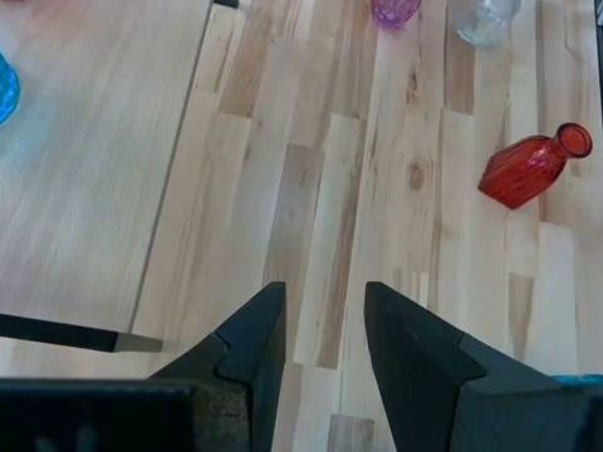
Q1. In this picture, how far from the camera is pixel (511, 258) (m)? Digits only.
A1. 0.464

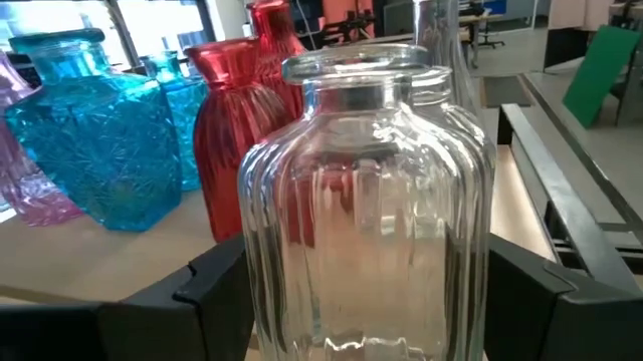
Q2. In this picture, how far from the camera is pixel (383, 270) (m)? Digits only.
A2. 0.075

